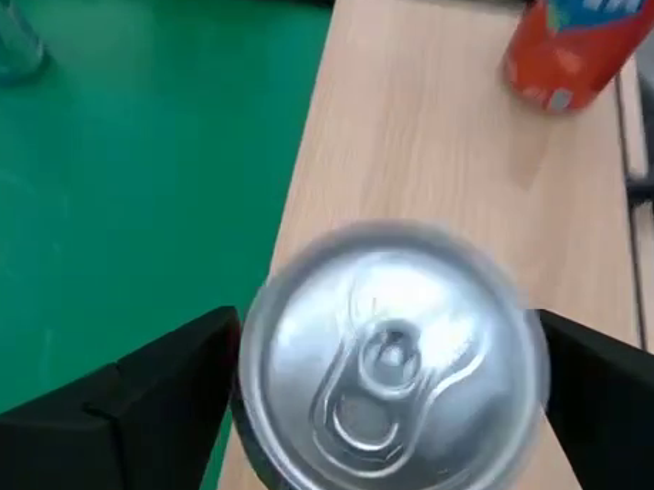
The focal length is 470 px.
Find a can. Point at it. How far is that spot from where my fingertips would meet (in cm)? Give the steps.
Where the fingertips would meet: at (386, 327), depth ≈ 10.9 cm
Can: at (389, 395), depth ≈ 8.1 cm
Ahead = object depth - fingertip depth = 8.1 - 10.9 = -2.8 cm
Right of the fingertips ≈ -0.2 cm
Down from the fingertips ≈ 0.7 cm
Distance = sqrt(ahead^2 + right^2 + down^2) = sqrt((-2.8)^2 + (-0.2)^2 + 0.7^2) = 2.9 cm
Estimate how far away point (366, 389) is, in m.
0.082
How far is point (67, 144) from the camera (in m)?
0.327
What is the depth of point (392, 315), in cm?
8.6
